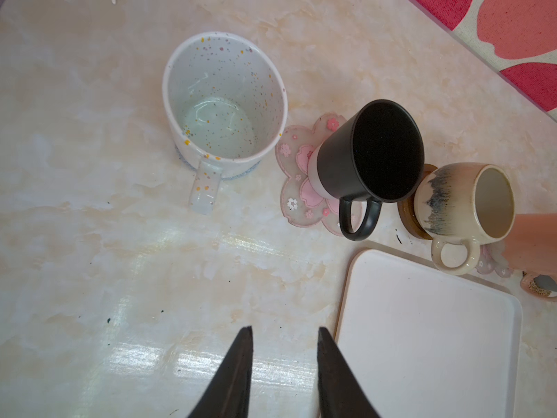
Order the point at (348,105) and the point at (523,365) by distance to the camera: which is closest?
The point at (348,105)
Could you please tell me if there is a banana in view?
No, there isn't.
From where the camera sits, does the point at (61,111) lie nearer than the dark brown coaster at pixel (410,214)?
Yes
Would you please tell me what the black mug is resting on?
A pink flower-shaped coaster.
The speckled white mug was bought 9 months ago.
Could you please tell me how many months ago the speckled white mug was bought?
The speckled white mug was bought 9 months ago.
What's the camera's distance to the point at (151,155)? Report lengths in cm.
24.3 centimetres
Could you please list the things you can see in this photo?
I can see several mugs, some coasters, a white tray and part of a patterned red, pink and cream item on a table.
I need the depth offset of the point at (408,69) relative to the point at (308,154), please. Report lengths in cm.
6.7 centimetres
